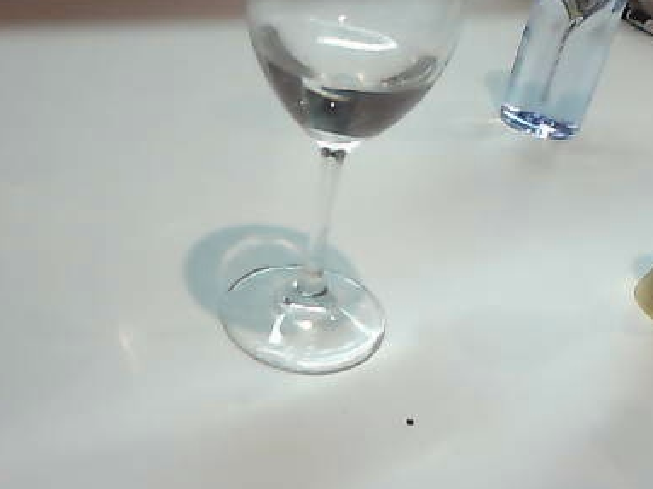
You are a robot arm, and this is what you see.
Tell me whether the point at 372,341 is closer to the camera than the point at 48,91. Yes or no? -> yes
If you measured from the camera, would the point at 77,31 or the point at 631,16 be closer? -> the point at 77,31
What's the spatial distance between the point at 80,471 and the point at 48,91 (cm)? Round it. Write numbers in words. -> thirty centimetres
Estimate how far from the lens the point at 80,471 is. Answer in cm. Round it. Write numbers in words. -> twenty-seven centimetres
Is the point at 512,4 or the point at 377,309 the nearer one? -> the point at 377,309
